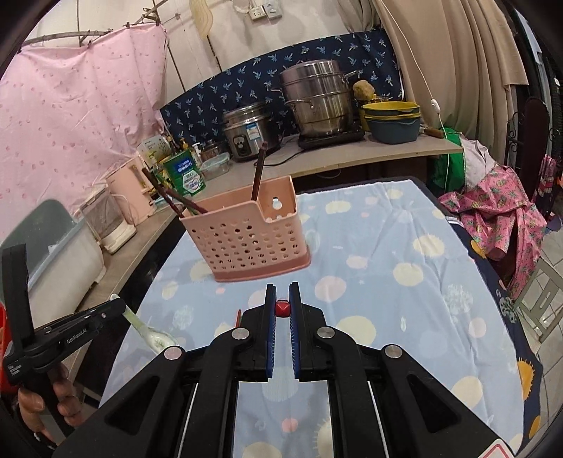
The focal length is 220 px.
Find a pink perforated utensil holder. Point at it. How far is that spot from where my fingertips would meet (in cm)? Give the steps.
Where the fingertips would meet: at (284, 297), depth ≈ 12.9 cm
Pink perforated utensil holder: at (245, 239), depth ≈ 33.5 cm
Ahead = object depth − fingertip depth = 33.5 − 12.9 = 20.6 cm
Right of the fingertips ≈ -5.9 cm
Down from the fingertips ≈ -3.3 cm
Total distance = √(ahead² + right² + down²) = √(20.6² + (-5.9)² + (-3.3)²) = 21.7 cm
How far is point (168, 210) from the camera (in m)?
0.735
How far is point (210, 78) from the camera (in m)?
0.961
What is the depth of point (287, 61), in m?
0.880
